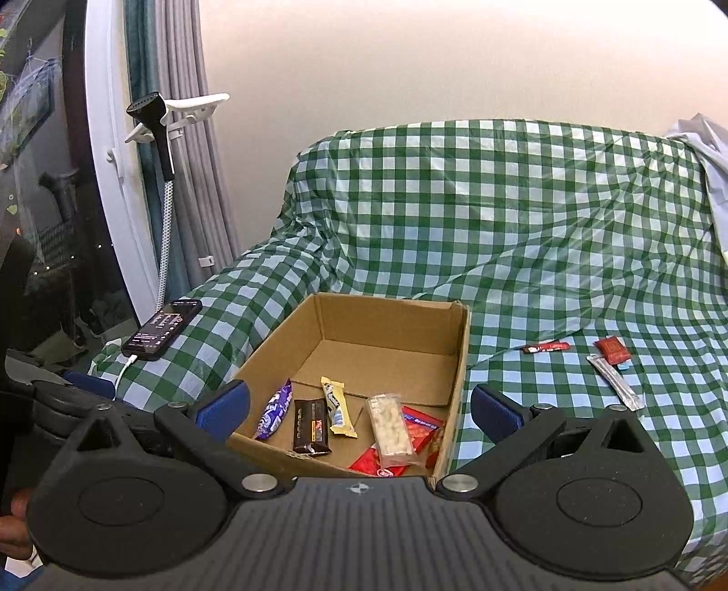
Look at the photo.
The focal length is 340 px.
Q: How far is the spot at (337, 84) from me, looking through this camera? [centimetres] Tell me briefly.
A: The spot at (337, 84) lies at roughly 82.7cm from the camera.
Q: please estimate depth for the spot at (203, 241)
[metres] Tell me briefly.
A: From the viewpoint of this photo, the spot at (203, 241) is 0.933m away.
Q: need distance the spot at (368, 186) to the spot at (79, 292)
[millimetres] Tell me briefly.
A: distance from the spot at (368, 186) to the spot at (79, 292) is roughly 1469mm
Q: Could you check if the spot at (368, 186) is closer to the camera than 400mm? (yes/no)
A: no
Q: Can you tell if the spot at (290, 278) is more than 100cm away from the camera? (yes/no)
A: no
